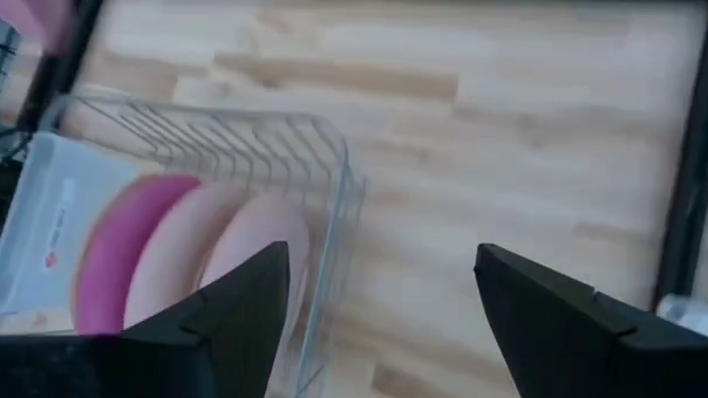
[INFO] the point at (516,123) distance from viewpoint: 39.6 cm.
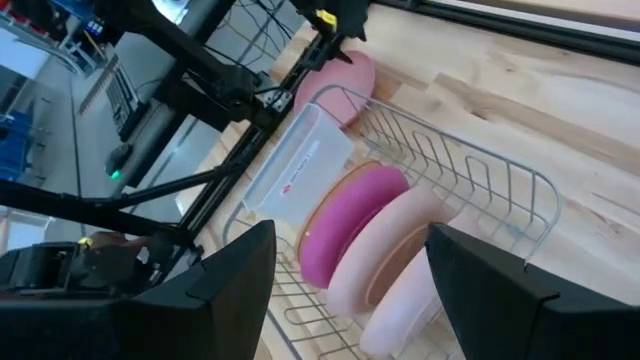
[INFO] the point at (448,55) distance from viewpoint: 58.2 cm.
